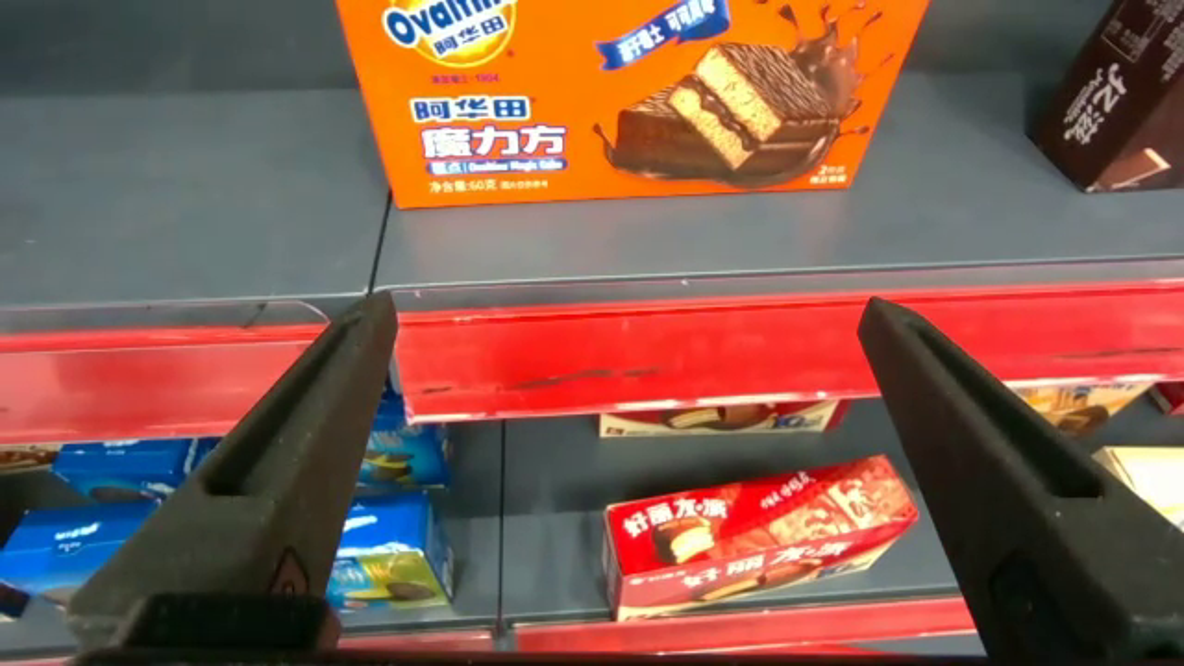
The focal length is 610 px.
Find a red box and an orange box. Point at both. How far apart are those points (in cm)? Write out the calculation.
Red box: at (759, 537), depth ≈ 44.0 cm
Orange box: at (629, 93), depth ≈ 19.6 cm
Gap across the image ≈ 25.3 cm
Depth gap = 44.0 - 19.6 = 24.4 cm
Total distance = √(gap across the image² + depth gap²) = √(25.3² + 24.4²) = 35.1 cm
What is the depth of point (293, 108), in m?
0.264
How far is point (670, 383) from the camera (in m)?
0.213
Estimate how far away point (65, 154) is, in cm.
24.6
